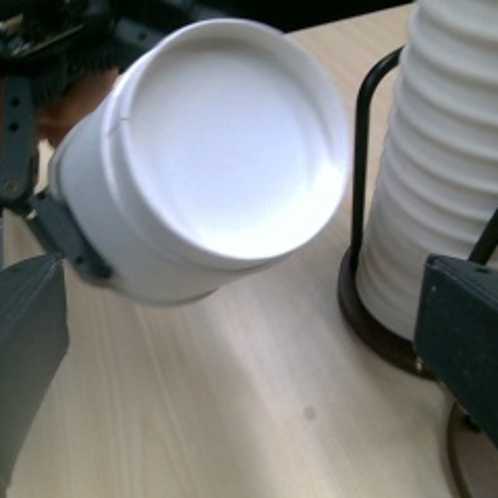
**Question:** What does the white paper cup at pixel <200, 175> measure across?
**Answer:** approx. 5 cm

**Question:** Figure out the length of the white paper cup at pixel <200, 175>.
**Answer:** approx. 9 cm

**Question:** How far does the white paper cup at pixel <200, 175> lie from the point of view of this shot?
**Answer:** approx. 11 cm

